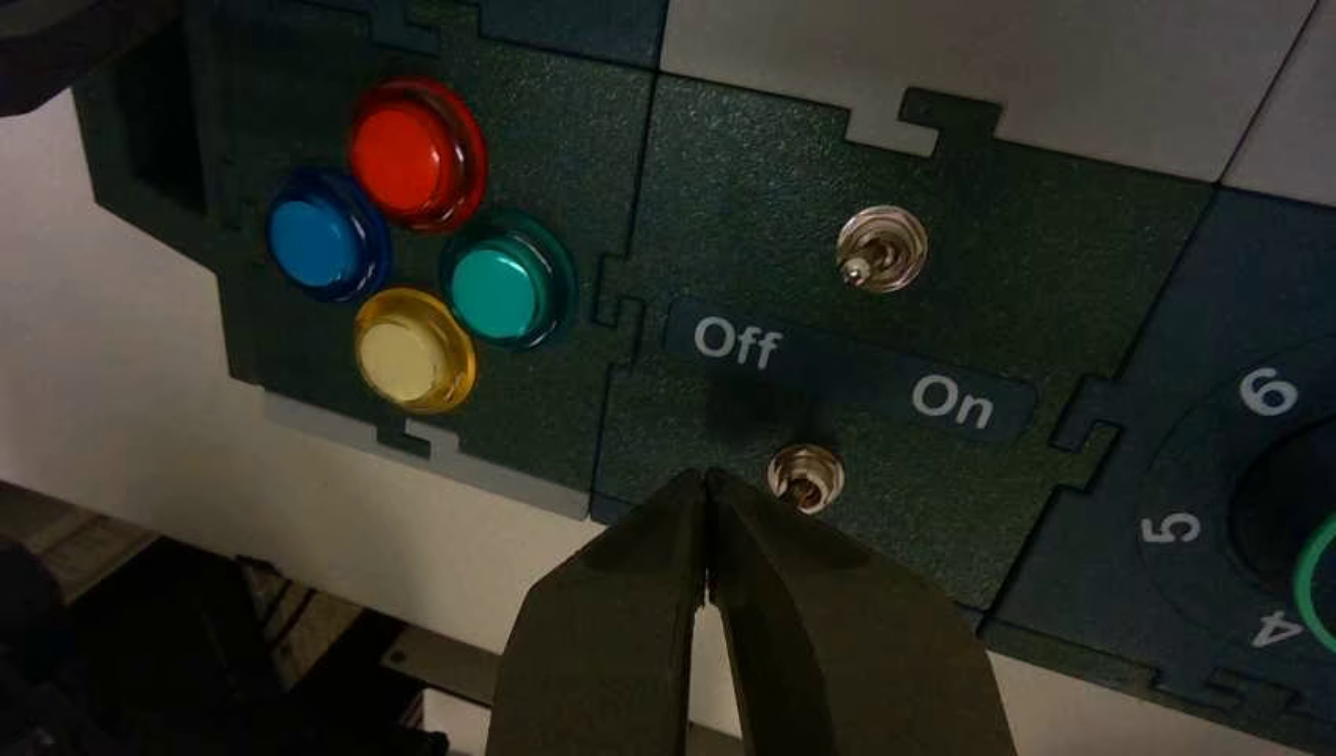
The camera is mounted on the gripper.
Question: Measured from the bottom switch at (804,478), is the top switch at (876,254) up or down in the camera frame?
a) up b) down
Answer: a) up

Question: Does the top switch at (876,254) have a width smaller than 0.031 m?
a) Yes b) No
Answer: a) Yes

